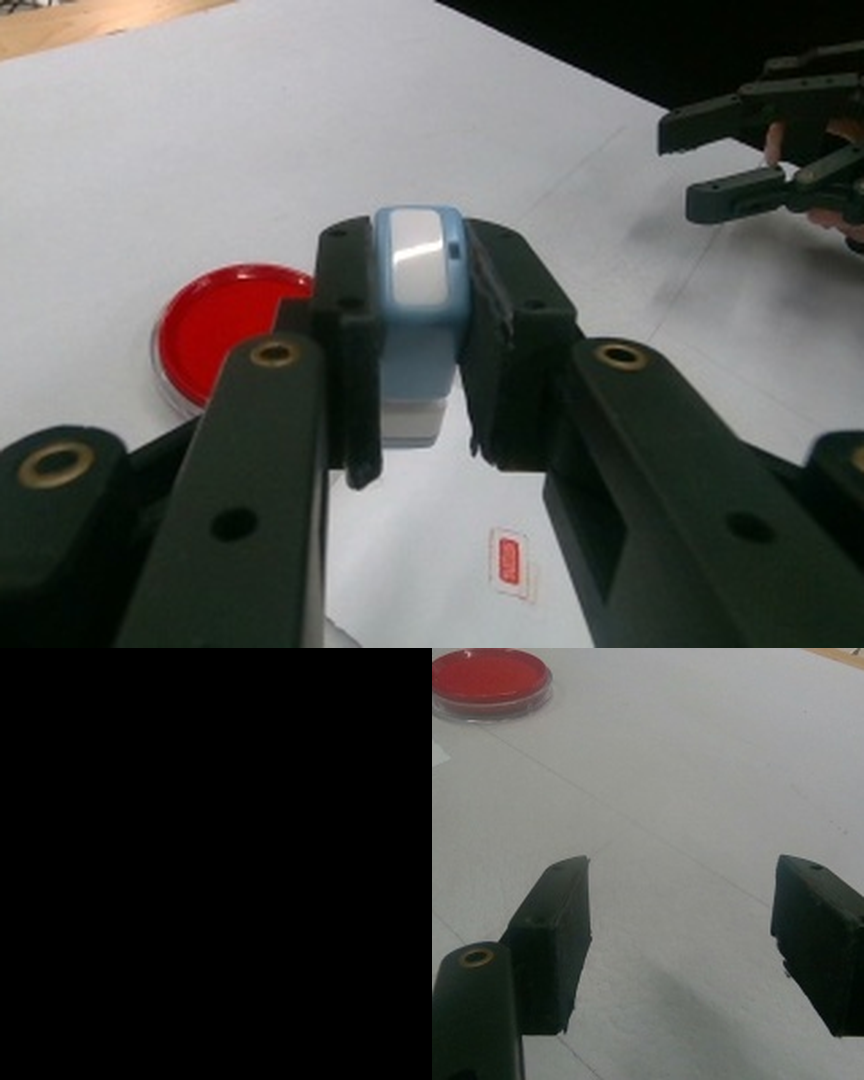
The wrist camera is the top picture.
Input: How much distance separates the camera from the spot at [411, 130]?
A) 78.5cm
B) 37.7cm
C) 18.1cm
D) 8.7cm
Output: B
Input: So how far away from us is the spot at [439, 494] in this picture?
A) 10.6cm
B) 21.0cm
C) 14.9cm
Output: B
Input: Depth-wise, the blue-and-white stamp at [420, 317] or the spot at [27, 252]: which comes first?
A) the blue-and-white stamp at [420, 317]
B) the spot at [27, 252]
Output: A
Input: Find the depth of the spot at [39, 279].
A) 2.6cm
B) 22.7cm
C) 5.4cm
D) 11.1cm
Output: B
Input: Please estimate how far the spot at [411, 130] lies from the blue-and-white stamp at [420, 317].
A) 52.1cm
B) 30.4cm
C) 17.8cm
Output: B
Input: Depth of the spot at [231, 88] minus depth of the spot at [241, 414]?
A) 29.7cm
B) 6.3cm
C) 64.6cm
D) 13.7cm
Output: A
